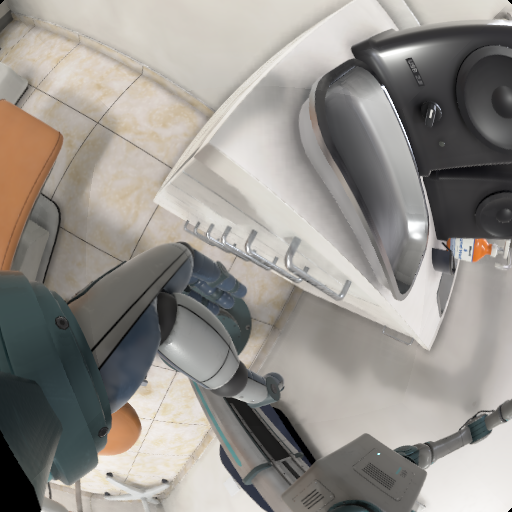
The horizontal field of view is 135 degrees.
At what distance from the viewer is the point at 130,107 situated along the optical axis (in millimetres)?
685

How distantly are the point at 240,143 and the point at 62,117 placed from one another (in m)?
1.083

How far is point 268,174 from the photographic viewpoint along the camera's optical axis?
110 millimetres

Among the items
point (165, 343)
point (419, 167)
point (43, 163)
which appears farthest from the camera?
point (43, 163)

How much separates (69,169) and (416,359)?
1.625 metres

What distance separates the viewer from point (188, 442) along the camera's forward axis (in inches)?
45.64

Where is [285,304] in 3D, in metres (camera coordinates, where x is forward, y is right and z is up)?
(1.334, 0.186, -0.306)

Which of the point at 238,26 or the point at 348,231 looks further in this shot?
the point at 238,26

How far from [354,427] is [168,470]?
67.03 inches

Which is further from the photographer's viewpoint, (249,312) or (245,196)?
(249,312)

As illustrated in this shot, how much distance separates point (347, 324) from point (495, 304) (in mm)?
719

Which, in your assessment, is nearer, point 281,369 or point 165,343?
point 165,343

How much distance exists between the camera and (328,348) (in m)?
0.982

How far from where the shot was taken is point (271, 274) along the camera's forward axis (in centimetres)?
123.2

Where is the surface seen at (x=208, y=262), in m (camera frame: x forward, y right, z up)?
(0.146, -0.033, -0.004)

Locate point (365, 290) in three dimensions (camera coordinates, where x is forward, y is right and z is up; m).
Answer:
(0.227, 0.127, -0.040)

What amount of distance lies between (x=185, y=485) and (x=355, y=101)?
243.1cm

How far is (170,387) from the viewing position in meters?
1.028

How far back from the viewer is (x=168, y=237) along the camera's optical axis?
2.978 ft

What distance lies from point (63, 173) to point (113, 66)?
55.8 cm

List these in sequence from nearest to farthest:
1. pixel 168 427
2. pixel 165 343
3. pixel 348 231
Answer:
pixel 165 343 → pixel 348 231 → pixel 168 427

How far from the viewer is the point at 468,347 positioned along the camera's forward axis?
0.480 m

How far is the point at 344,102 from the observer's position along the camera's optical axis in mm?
126
